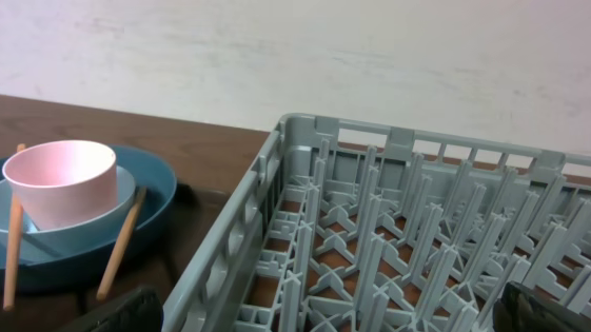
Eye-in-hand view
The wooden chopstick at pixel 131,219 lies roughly 25.0 centimetres from the fingertips.
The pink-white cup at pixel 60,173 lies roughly 31.0 centimetres from the fingertips.
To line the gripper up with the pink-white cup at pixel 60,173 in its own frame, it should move 23.2 centimetres to the left and 4.1 centimetres down.
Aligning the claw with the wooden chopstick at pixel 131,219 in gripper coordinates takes 16.2 centimetres to the left and 7.2 centimetres down.
